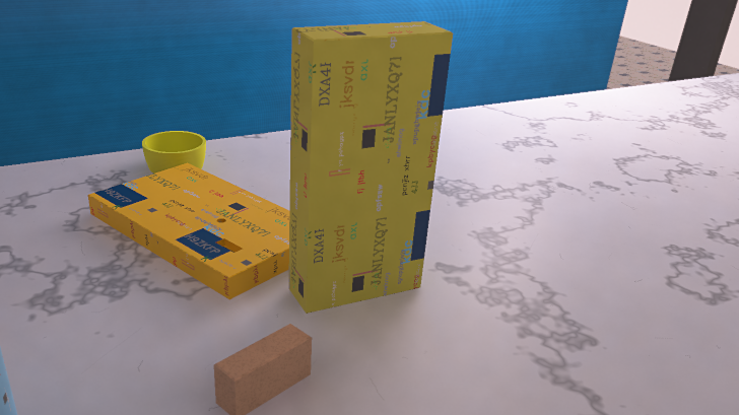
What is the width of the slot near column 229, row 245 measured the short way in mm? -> 8
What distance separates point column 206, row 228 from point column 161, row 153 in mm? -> 131
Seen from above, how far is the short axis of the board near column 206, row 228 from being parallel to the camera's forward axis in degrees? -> 39
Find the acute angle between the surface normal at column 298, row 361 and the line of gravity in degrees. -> 90
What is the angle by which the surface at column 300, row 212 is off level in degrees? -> 90
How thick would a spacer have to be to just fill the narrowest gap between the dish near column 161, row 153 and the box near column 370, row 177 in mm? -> 196
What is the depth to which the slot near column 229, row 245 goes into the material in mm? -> 6
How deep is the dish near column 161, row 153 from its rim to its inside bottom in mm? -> 20
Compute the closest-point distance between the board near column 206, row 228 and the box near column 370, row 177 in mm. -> 18
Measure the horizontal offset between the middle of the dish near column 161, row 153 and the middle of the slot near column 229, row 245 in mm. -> 181
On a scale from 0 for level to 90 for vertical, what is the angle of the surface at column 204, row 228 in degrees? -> 0
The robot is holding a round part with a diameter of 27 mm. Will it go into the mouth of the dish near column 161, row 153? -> yes
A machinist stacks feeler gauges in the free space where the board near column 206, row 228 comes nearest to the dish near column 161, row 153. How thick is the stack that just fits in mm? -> 6
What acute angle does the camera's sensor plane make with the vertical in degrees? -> 26
